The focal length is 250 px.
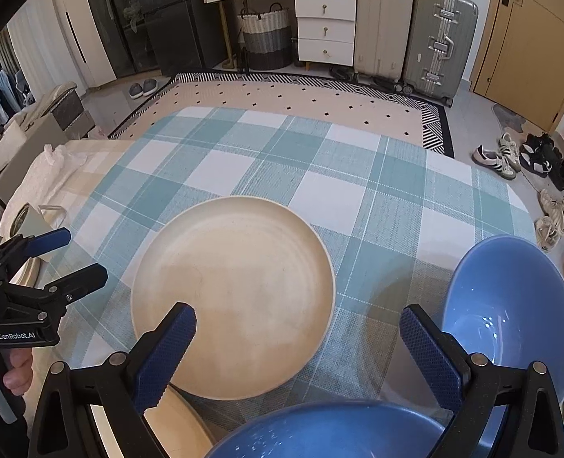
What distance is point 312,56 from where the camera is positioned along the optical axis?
148.2cm

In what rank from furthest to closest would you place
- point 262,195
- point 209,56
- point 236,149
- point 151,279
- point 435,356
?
point 209,56, point 236,149, point 262,195, point 151,279, point 435,356

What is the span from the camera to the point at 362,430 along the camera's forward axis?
11.9 centimetres

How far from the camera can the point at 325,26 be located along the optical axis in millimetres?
1233

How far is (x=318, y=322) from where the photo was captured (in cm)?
22.6

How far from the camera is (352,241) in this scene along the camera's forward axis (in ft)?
0.933

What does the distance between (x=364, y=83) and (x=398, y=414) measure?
1813 mm

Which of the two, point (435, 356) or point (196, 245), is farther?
point (196, 245)

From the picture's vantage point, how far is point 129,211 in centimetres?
36.2

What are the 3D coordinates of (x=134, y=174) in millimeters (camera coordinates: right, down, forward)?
(-280, -105, 408)

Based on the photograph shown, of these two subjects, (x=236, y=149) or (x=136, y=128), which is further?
(x=136, y=128)

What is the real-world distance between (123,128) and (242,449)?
2093mm

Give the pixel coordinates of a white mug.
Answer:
[34,220]

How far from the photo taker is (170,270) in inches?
11.08

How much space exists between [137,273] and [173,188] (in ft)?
0.513

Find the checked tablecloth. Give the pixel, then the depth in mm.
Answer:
(368, 183), 326 mm

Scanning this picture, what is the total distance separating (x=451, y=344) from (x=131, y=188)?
0.475 m

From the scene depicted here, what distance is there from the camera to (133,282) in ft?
0.847

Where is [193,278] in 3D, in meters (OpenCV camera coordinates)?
(-0.103, 0.056, 0.275)

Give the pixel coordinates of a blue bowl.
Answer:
(511, 301)

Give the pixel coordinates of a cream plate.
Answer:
(241, 285)
